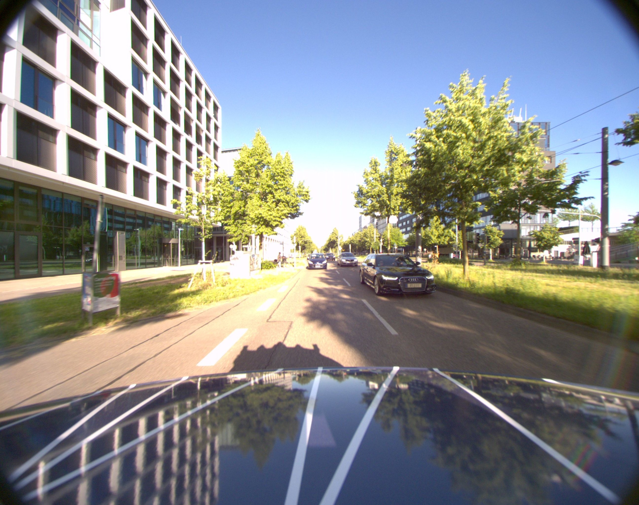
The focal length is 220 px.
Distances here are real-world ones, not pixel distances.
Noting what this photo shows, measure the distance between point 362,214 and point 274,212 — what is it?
7.92 metres

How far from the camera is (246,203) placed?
18.7 m

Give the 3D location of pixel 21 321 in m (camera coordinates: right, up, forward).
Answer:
(-7.96, -1.76, 5.97)

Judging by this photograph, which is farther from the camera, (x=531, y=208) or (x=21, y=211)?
(x=531, y=208)

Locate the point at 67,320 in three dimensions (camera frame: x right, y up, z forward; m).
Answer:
(-6.66, -1.71, 5.91)

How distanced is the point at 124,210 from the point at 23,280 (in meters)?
9.81

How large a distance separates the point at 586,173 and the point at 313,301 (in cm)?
2086

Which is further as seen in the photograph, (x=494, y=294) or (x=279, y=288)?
(x=279, y=288)

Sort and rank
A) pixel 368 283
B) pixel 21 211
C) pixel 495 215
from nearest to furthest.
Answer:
pixel 368 283
pixel 21 211
pixel 495 215

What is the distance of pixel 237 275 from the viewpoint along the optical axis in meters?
14.0

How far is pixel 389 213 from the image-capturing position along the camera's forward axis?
1725 centimetres

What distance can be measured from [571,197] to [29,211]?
122 feet

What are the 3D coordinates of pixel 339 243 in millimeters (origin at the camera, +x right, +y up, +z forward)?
(5775, 3737, 69811)

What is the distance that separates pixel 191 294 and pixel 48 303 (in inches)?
214

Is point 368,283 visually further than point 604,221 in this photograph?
No

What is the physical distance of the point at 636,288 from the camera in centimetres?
820

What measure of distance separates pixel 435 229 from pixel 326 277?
158ft

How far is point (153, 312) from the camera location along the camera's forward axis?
6465 millimetres

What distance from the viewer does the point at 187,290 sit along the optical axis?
9156 mm

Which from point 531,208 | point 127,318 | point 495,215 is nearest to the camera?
point 127,318

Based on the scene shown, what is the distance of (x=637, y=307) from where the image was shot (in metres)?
4.91

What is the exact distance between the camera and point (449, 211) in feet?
30.7

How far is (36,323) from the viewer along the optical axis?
5726 millimetres
